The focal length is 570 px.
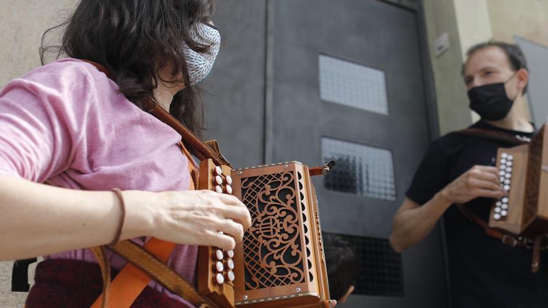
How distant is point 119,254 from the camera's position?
3.65ft

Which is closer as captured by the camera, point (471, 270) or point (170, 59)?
point (170, 59)

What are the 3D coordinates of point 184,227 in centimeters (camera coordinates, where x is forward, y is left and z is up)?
(109, 17, -14)

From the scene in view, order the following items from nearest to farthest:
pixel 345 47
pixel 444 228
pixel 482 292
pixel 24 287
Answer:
pixel 24 287, pixel 482 292, pixel 444 228, pixel 345 47

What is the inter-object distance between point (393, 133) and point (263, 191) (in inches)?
86.7

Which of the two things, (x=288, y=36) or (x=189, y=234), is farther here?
(x=288, y=36)

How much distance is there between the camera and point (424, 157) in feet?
9.49

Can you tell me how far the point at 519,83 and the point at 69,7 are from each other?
226 centimetres

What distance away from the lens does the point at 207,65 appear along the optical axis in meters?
1.54

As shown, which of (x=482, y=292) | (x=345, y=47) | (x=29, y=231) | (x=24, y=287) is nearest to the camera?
(x=29, y=231)

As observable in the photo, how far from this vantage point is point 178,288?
118cm

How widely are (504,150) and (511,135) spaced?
0.27m

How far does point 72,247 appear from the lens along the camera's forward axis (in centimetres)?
99

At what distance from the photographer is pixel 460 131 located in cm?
286

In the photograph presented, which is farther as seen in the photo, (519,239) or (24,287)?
(519,239)

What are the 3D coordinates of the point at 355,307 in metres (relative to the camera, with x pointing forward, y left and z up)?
(2.85, -0.41, -0.78)

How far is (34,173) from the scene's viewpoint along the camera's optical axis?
1.02m

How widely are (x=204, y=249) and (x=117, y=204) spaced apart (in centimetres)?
26

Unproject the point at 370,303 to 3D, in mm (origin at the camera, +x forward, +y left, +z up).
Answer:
(2887, -497, -769)

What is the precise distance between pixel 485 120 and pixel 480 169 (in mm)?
574

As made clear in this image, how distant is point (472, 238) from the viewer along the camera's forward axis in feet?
8.39

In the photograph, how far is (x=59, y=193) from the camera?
3.20 feet

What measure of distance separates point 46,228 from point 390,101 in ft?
9.29
